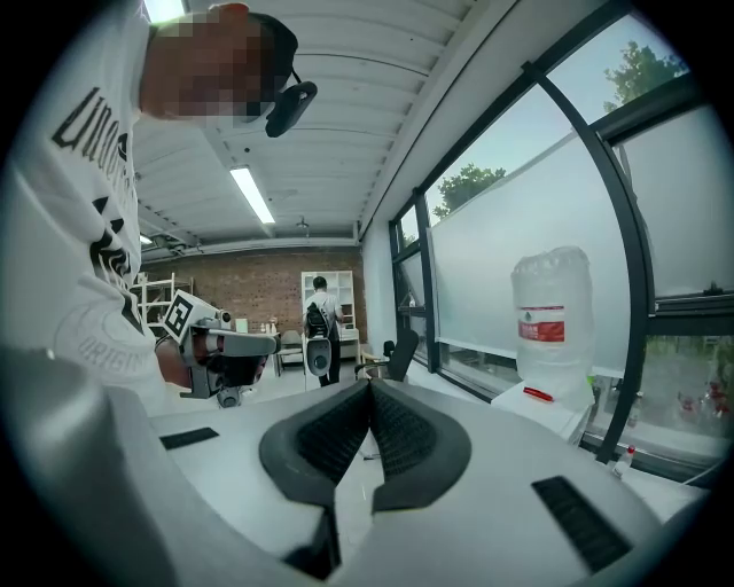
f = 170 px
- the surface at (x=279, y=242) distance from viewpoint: 313.5cm
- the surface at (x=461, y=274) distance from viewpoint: 147.9cm
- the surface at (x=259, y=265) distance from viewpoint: 325.7cm
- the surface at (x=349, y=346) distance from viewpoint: 332.1cm
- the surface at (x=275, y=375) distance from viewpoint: 270.4cm
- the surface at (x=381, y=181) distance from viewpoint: 202.1cm
